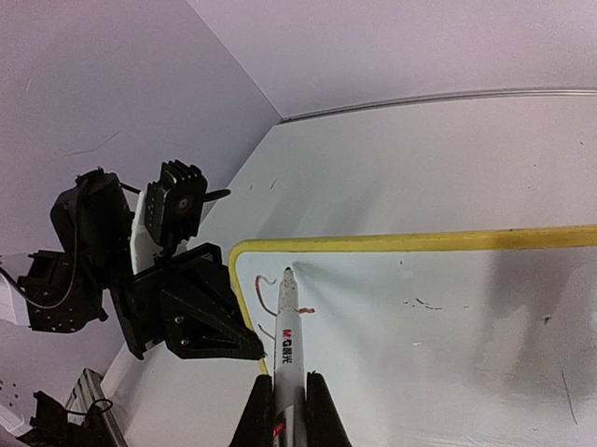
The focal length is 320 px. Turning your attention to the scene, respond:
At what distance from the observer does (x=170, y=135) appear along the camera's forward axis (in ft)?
2.031

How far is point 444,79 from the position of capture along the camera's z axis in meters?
0.479

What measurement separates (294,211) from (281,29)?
1.238ft

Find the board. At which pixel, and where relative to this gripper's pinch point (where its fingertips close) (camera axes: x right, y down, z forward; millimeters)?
(438,345), offset (58, -2, 21)

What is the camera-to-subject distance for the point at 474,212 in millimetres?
315

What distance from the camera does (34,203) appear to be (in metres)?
0.446

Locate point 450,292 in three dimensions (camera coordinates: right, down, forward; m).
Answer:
(0.058, 0.025, 0.106)

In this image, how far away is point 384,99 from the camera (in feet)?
1.943

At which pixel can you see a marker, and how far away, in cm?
(290,345), 10.5 cm

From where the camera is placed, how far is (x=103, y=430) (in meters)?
0.393

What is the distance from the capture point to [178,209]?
0.649 ft

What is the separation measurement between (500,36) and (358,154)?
0.302m

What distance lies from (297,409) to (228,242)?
1.604 feet

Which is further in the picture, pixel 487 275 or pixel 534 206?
pixel 534 206

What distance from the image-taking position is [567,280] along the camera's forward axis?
0.078 meters

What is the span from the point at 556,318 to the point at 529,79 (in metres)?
0.482

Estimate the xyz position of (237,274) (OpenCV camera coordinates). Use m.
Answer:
(-0.032, 0.029, 0.185)

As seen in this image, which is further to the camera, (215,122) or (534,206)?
(215,122)

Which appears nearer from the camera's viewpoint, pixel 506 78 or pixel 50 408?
pixel 50 408
